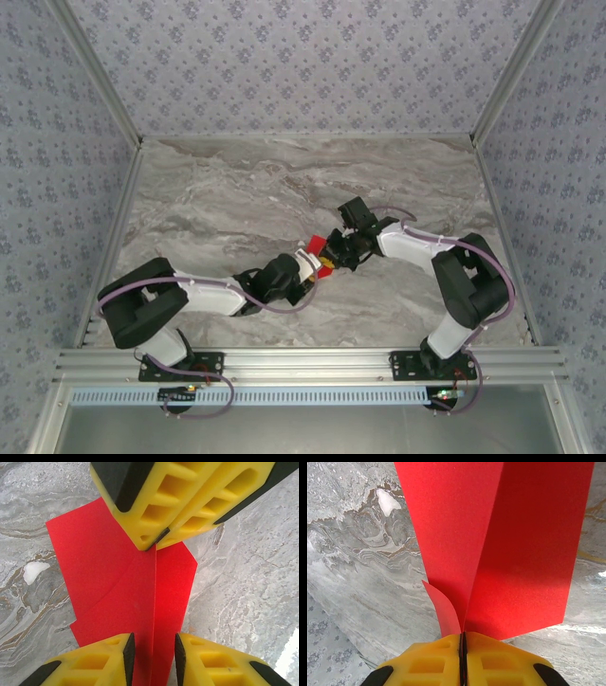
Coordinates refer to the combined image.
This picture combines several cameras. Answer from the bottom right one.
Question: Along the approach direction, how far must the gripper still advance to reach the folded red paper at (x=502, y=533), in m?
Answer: 0.021

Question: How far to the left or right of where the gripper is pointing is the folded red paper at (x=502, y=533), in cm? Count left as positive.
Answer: -1.8

